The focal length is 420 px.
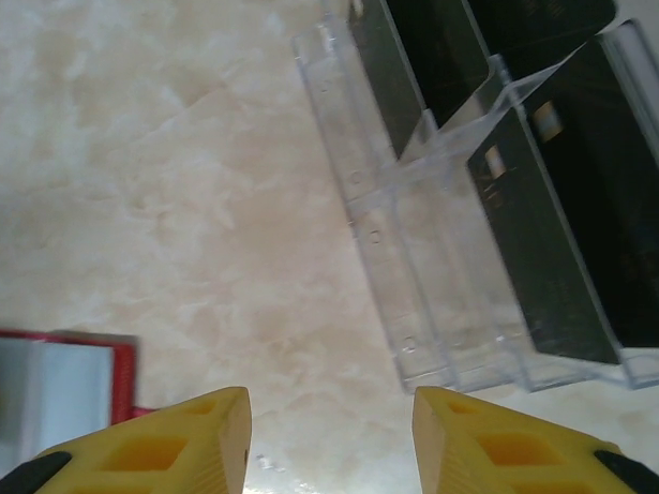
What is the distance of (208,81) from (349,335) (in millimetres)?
189

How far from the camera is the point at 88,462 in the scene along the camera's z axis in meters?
0.06

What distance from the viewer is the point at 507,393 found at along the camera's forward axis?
0.22m

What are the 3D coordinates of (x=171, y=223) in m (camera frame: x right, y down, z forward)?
(-0.104, -0.015, 0.277)

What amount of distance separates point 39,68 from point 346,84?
0.809ft

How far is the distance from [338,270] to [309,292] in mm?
21

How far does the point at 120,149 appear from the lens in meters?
0.29

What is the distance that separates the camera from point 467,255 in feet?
0.74

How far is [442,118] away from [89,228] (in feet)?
0.82

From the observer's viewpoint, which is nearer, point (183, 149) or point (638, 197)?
point (638, 197)

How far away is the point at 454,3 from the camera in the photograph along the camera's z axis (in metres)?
0.15

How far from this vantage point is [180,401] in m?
0.26

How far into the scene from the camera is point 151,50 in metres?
0.29

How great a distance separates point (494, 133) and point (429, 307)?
4.09 inches

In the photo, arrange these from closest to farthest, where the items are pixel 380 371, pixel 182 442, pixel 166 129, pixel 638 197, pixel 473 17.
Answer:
pixel 182 442, pixel 638 197, pixel 473 17, pixel 380 371, pixel 166 129

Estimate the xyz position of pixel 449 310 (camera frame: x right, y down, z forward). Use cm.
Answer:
(6.4, 3.4, 22.6)

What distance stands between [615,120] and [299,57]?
7.77 inches

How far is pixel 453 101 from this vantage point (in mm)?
165

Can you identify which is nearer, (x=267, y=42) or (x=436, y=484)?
(x=436, y=484)

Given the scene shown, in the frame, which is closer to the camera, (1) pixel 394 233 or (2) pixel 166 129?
(1) pixel 394 233

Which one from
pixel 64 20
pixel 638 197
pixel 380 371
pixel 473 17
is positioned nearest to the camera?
pixel 638 197

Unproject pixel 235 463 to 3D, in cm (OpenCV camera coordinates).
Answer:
(-1.9, 4.3, 8.3)

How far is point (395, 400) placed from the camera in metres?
0.23
